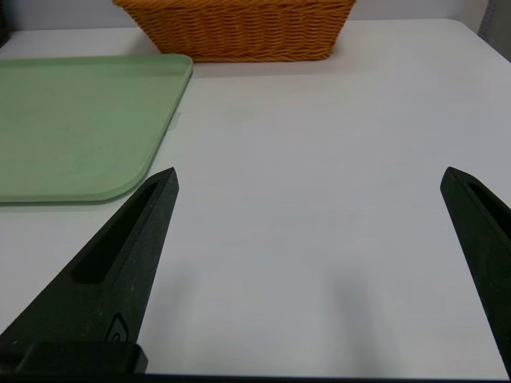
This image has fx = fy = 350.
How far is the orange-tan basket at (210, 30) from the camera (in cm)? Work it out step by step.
Physical size ~ 23.9 cm
Edge pixels: (143, 30), (339, 30)
Size in the image = 339 - 143 = 196 px
Distance from the camera = focal length * physical size / size in the image = 350 * 23.9 / 196 = 42.7 cm
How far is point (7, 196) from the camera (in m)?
0.265
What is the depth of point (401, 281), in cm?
20.6
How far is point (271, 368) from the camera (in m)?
0.172
